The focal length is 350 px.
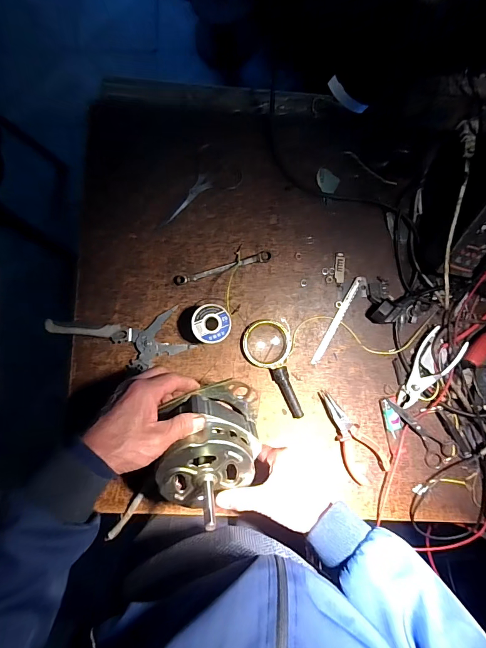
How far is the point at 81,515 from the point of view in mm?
311

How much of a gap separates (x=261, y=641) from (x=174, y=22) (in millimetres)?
1778

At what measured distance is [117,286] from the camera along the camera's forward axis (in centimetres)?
50.6

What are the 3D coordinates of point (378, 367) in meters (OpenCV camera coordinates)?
(0.204, 0.065, 0.526)

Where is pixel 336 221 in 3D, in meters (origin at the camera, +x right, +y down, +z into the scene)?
(0.141, -0.154, 0.527)

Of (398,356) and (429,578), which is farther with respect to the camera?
(398,356)

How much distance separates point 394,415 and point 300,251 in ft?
0.91

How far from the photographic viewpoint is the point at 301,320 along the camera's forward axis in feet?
1.71

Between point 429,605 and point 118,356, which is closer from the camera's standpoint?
point 429,605

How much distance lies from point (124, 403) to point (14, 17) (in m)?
1.63

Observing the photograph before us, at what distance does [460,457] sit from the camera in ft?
1.72

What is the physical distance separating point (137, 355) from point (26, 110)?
52.76 inches

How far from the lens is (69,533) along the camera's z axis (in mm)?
291

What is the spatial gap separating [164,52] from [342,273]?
1.39 metres

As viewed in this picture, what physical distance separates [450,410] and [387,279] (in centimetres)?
21.8

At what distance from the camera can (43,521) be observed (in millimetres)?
280

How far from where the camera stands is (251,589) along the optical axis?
10.10 inches

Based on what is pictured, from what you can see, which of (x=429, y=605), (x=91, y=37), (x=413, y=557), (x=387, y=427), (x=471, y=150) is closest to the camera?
(x=429, y=605)

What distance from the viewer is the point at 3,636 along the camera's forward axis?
0.830 feet

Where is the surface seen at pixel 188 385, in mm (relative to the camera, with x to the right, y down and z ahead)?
(-63, 71, 404)

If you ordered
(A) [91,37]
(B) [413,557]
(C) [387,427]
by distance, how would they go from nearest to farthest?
(B) [413,557] < (C) [387,427] < (A) [91,37]

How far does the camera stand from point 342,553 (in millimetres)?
359

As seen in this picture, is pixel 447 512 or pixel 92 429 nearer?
pixel 92 429
